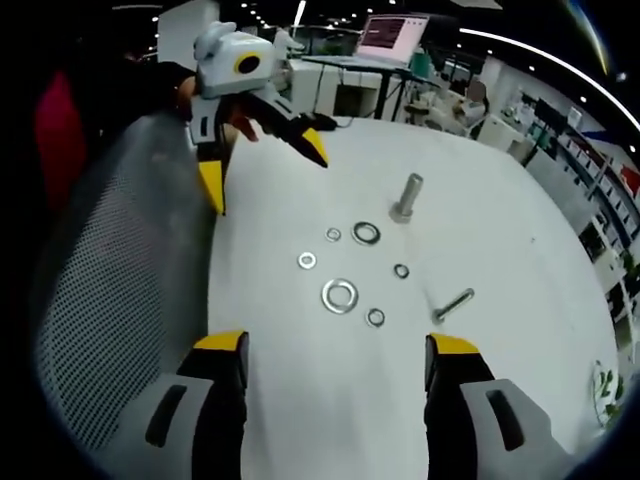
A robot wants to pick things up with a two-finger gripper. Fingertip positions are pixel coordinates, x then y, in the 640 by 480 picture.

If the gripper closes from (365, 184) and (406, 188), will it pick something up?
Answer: No

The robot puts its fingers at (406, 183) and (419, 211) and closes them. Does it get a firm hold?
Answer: Yes

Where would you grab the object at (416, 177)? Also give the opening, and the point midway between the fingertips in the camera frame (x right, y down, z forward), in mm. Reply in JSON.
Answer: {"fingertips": [[387, 189], [428, 205]], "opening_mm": 57, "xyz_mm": [103, -60, 252]}

